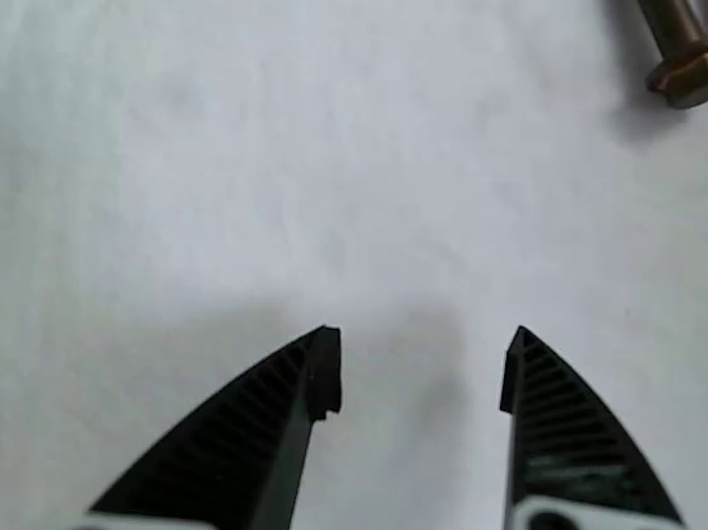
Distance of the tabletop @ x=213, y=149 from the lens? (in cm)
Approximately 15.3 centimetres.
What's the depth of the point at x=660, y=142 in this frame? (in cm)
Approximately 14.3 centimetres.
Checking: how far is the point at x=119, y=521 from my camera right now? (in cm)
Approximately 7.2 centimetres.
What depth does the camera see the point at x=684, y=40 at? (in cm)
Approximately 13.3 centimetres.
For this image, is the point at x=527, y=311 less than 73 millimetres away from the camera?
No.
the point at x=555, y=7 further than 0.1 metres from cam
Yes.
